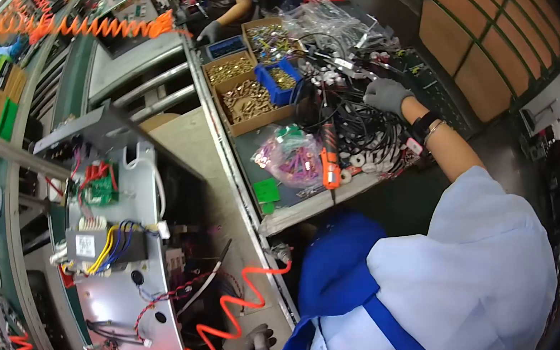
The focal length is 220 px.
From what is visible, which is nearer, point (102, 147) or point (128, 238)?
point (128, 238)

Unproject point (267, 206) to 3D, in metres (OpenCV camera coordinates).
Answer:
(-0.034, 0.086, 0.600)

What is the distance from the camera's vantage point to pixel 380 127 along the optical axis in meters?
0.61

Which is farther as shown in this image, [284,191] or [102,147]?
[284,191]

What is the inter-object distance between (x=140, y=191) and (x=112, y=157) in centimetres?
11.2

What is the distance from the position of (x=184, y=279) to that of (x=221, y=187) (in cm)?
30.0

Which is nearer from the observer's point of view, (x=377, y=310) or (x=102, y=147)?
(x=377, y=310)

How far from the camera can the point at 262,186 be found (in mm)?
631

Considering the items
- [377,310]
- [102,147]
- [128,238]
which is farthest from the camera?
[102,147]

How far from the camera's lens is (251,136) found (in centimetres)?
66.9

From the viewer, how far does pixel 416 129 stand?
0.36 m

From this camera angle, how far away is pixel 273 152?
0.63 metres

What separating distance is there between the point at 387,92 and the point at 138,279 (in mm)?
600

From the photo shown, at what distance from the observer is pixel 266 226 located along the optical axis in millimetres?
590

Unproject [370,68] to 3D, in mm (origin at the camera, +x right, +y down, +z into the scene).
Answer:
(348, -390, 703)

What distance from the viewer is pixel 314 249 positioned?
0.59 metres

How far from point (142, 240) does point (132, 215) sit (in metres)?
0.06

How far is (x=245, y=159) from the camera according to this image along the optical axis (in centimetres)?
64.6

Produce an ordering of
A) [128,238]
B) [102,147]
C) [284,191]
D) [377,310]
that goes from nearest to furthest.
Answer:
[377,310] → [128,238] → [102,147] → [284,191]

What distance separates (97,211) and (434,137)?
0.67m

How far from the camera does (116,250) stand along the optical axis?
0.735 ft

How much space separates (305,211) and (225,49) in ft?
2.15

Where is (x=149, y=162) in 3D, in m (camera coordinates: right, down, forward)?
(-0.240, -0.021, 0.354)
